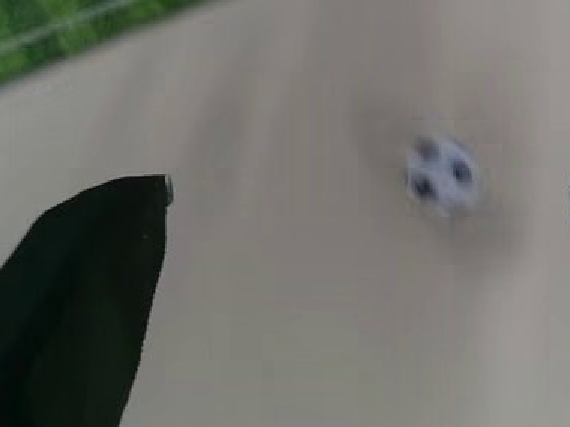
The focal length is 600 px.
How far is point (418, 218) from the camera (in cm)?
18.2
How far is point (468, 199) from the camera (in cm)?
18.5
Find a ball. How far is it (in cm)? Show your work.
Pixel: (441, 175)
Edges: (407, 179), (474, 169)
Apparent size = √((474 - 407)² + (179 - 169)²) = 68 px
True size ≈ 2.2 cm
Depth = focal length × true size / apparent size = 600 × 2.2 / 68 = 19.4 cm
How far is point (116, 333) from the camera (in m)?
0.077
